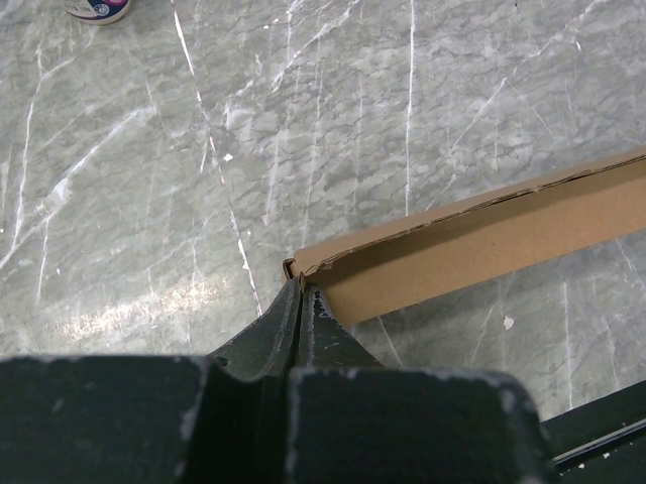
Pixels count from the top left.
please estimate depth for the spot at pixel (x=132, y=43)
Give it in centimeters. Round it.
~31cm
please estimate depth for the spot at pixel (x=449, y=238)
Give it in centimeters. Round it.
~15cm
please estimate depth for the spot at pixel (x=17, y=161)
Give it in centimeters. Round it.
~29cm
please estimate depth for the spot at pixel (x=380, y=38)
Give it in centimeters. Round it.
~34cm
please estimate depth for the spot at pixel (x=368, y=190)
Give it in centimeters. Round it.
~31cm
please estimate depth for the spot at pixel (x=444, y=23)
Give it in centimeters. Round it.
~35cm
